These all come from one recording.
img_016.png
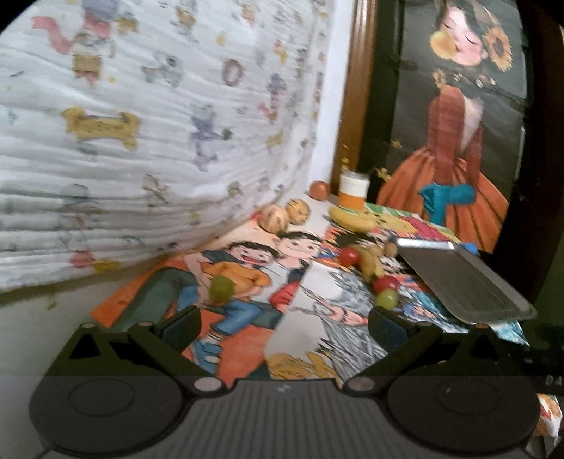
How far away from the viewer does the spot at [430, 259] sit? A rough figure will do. 45 centimeters
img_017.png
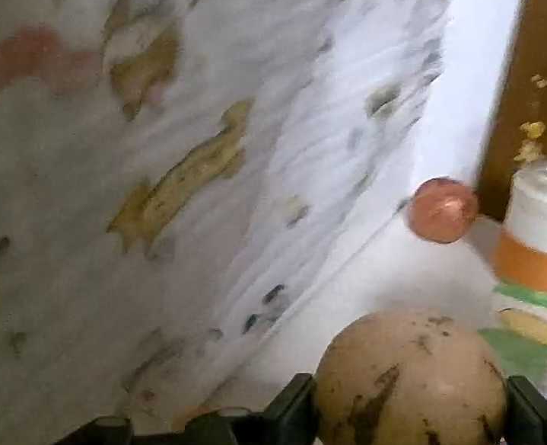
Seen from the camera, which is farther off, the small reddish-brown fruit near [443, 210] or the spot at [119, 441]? the small reddish-brown fruit near [443, 210]
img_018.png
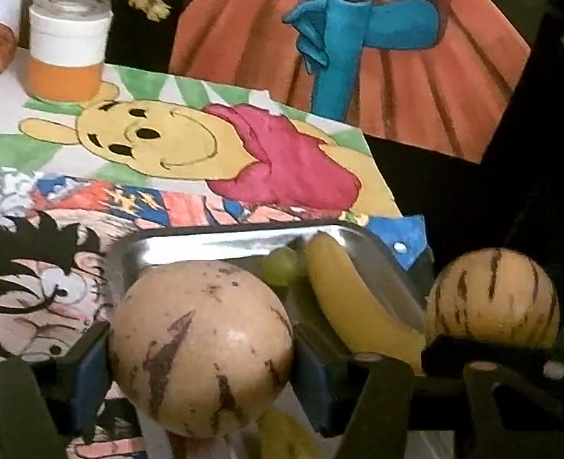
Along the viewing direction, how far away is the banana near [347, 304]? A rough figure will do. 32 centimeters
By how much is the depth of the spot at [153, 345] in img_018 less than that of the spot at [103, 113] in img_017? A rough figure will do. 2 centimeters
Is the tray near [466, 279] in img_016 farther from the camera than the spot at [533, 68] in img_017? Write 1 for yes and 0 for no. 0
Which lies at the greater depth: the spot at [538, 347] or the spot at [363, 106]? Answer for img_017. the spot at [538, 347]
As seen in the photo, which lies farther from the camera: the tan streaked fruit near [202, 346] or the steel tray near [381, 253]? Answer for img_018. the steel tray
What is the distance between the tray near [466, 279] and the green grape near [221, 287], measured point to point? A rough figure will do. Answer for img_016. 41 centimeters
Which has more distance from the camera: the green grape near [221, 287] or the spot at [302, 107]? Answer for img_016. the spot at [302, 107]
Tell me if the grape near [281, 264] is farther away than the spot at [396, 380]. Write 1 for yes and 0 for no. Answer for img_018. 1
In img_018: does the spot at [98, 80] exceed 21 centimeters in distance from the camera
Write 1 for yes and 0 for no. 1
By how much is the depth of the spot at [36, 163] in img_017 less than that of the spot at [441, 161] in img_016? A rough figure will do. 74 centimeters
